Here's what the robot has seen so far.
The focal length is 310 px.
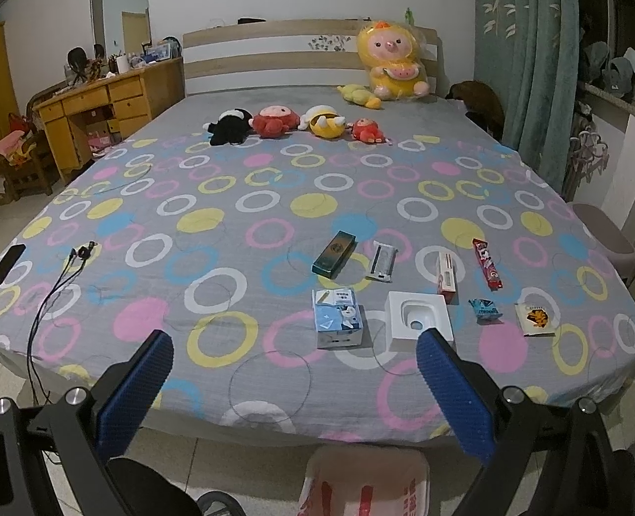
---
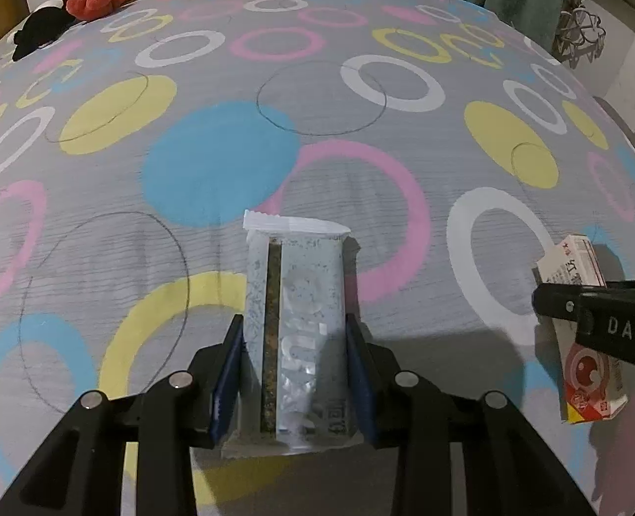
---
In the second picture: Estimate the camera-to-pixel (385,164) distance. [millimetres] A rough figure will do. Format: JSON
{"value_mm": 185}
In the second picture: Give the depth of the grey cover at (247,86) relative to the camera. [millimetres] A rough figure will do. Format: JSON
{"value_mm": 215}
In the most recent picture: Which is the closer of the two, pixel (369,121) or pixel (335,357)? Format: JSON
{"value": "pixel (335,357)"}
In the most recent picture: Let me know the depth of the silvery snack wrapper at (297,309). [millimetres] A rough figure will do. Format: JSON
{"value_mm": 109}
